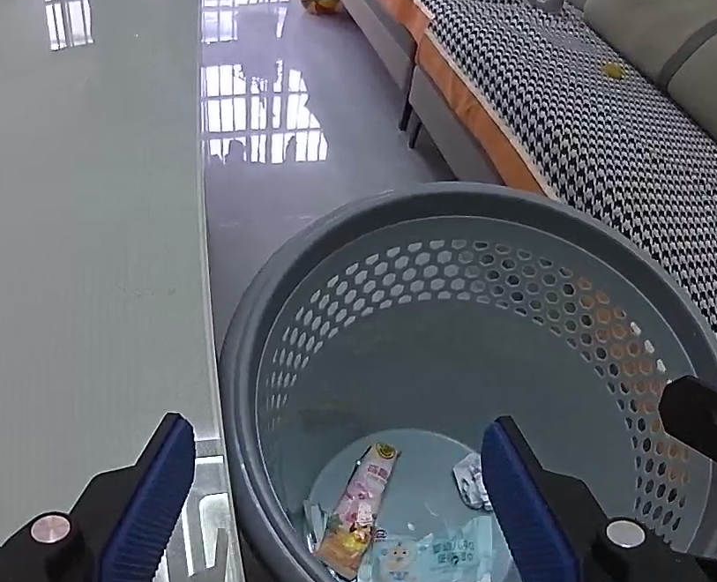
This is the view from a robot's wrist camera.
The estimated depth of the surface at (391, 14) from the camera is 1324 millimetres.
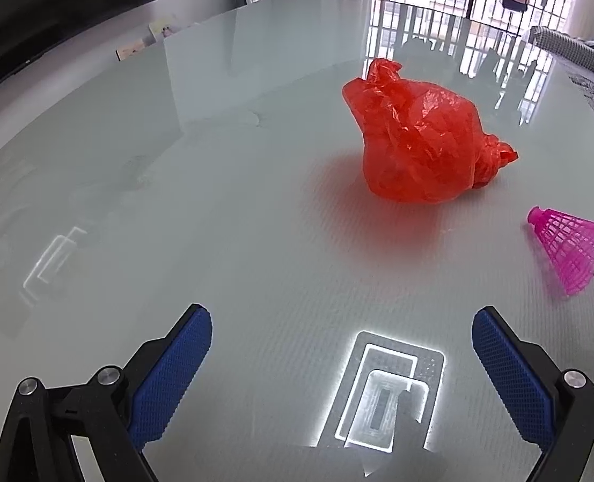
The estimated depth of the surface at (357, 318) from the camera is 174 millimetres.
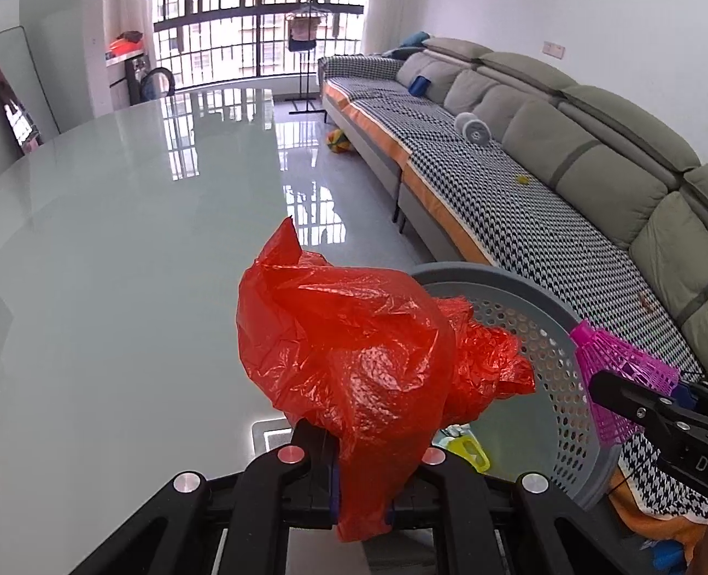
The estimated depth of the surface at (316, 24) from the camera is 2346 millimetres.
